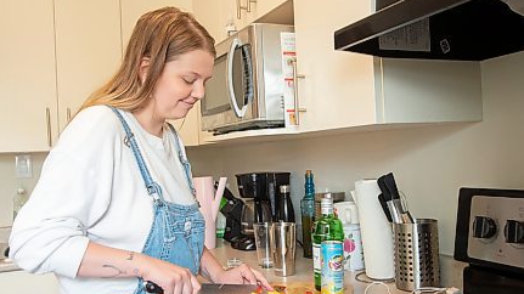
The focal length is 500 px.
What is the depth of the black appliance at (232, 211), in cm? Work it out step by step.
Edges: (232, 192), (228, 242)
Physical span: about 22.4 cm
Span in pixels = sqrt((232 - 228)^2 + (242 - 192)^2) = 50 px
Depth = focal length * physical span / span in pixels = 500 * 22.4 / 50 = 224.0 cm
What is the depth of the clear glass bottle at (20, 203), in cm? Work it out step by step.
Edges: (25, 189), (13, 218)
Physical span: about 17.6 cm
Span in pixels = sqrt((25 - 13)^2 + (218 - 189)^2) = 31 px
Depth = focal length * physical span / span in pixels = 500 * 17.6 / 31 = 283.9 cm
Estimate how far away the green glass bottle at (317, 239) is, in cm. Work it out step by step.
Edges: (330, 197), (315, 289)
Physical span: about 24.5 cm
Span in pixels = sqrt((330 - 315)^2 + (289 - 197)^2) = 93 px
Depth = focal length * physical span / span in pixels = 500 * 24.5 / 93 = 131.7 cm
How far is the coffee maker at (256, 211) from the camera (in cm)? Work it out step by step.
Edges: (253, 172), (253, 249)
Physical span: about 31.8 cm
Span in pixels = 249 - 172 = 77 px
Depth = focal length * physical span / span in pixels = 500 * 31.8 / 77 = 206.5 cm
